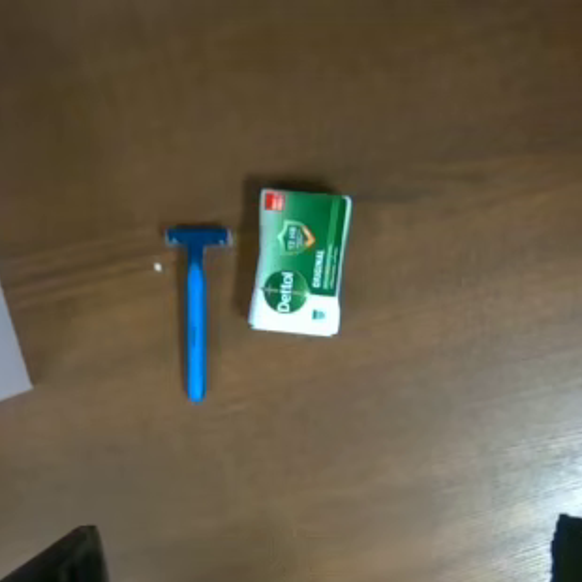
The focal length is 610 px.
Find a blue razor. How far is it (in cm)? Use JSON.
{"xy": [192, 237], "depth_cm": 39.6}
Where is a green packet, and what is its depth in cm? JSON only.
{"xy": [305, 216], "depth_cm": 37.6}
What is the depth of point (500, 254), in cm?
40.3
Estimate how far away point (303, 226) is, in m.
0.38
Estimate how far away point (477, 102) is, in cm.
39.4
